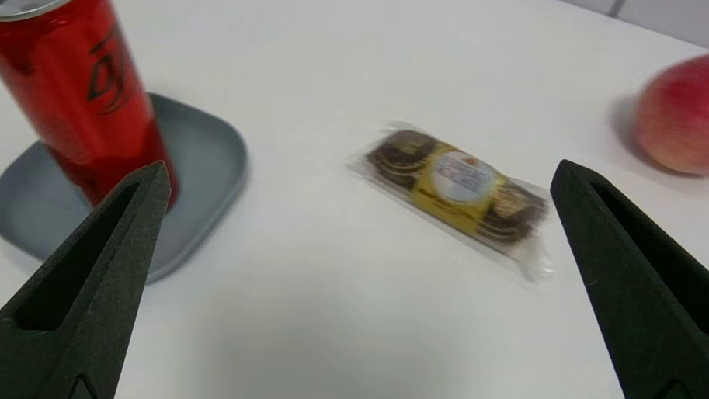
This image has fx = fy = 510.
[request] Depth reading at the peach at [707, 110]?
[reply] 0.308 meters.
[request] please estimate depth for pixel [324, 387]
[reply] 0.250 meters.
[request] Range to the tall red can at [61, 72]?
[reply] 0.195 meters.
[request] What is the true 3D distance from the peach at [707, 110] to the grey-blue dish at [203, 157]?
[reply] 0.308 meters.
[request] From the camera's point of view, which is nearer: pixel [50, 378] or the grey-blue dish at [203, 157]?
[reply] Pixel [50, 378].
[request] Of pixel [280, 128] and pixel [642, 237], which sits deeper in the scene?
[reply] Pixel [280, 128].
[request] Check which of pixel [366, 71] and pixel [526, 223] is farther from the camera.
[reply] Pixel [366, 71].
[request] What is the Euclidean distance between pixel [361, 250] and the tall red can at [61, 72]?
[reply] 0.182 meters.
